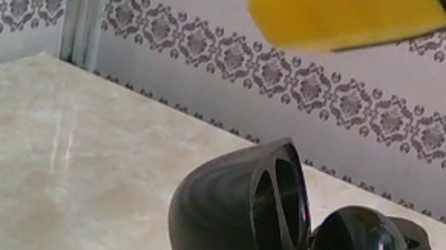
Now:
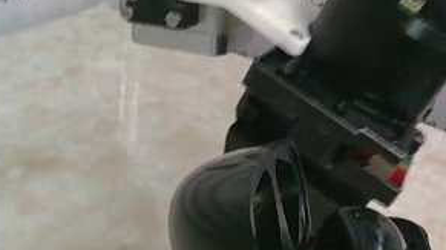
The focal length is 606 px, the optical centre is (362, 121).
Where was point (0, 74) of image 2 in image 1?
out of view
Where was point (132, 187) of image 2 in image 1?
[61, 245]
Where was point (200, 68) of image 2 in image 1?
[139, 122]
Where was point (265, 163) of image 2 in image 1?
on the gripper
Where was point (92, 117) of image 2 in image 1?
[23, 169]
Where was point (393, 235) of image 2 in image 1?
on the gripper
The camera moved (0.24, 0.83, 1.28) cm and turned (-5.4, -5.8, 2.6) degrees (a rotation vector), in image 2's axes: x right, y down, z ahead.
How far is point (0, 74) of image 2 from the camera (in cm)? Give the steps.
Match in image 1: out of view, so can't triangulate
Depth by eye ~ 62.8 cm
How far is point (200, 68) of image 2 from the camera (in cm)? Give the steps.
Match in image 1: (139, 122)
Lens distortion: small
Corrected for the turn = (139, 122) rotated by (5.4, 5.8, -2.6) degrees = (205, 74)
Disparity in y = 74 - 68 = 6 px, too small to triangulate
Depth by eye ~ 74.7 cm
